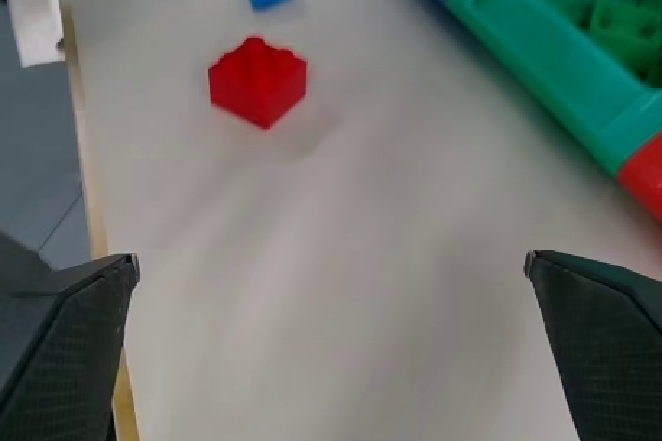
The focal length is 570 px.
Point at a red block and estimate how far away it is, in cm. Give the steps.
Location: (256, 81)
Edge pixels: (219, 60), (297, 100)
Size in pixels = √((297 - 219)² + (100 - 60)²) = 88 px
True size ≈ 4.0 cm
Distance = focal length · true size / size in pixels = 570 · 4.0 / 88 = 25.9 cm
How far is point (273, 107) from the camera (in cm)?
25.5
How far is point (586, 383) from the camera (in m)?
0.084
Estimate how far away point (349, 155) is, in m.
0.253
